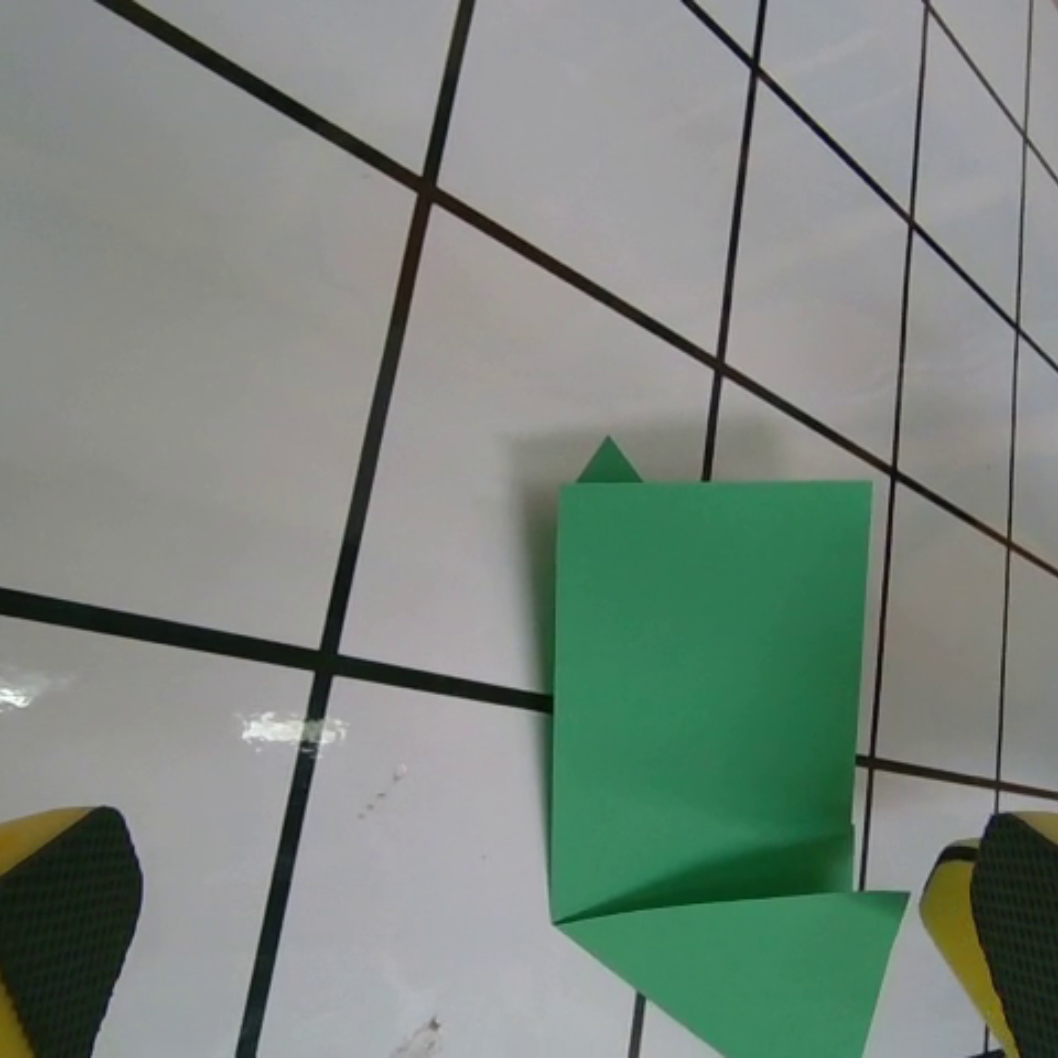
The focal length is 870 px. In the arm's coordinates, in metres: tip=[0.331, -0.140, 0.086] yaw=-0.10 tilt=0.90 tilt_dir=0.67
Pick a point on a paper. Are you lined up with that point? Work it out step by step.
Paper: at (710, 600)
Where the gripper would land if lowered straight down: (251, 768)
Gap right in the image ≈ 0.100 m
Gap up in the image ≈ 0.032 m
Image right, in the arm's axes = (cos(yaw), sin(yaw)) = (cos(-0.10), sin(-0.10)) = (0.995, -0.100)
Image up, in the arm's axes = (-sin(yaw), cos(yaw)) = (0.100, 0.995)
Move = gap right × image right + gap up × image up = 0.100 × (0.995, -0.100) + 0.032 × (0.100, 0.995) = (0.103, 0.022) m
Target = tip + move = (0.331, -0.140) + (0.103, 0.022) = (0.434, -0.118) m
Distance to move = √(0.103² + 0.022²) = 0.105 m
Lined up (within 0.02 m)? 0.105 ≥ 0.02, so no
